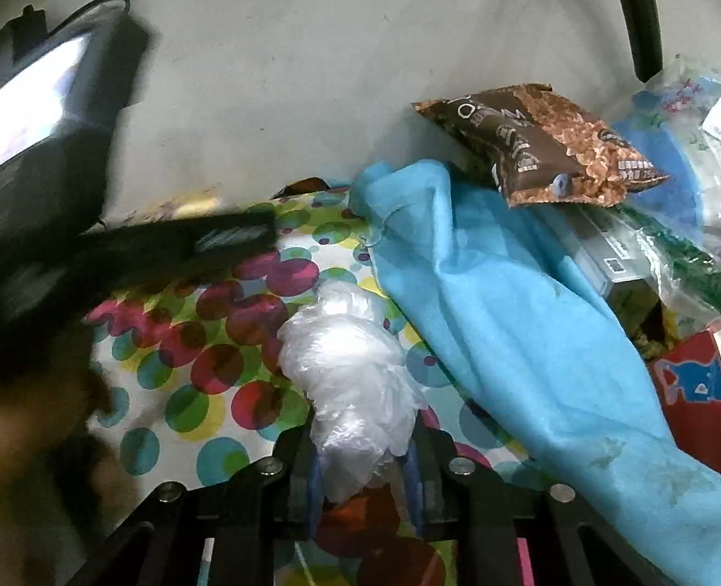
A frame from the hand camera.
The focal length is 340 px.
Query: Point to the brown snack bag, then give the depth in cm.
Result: 540,147, 13.9 centimetres
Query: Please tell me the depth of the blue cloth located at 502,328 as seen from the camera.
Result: Approximately 10.8 centimetres.
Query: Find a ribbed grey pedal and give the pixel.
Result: Ribbed grey pedal not found.
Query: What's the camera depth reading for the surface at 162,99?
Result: Approximately 18.3 centimetres.
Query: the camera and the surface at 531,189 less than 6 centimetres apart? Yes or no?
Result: No.
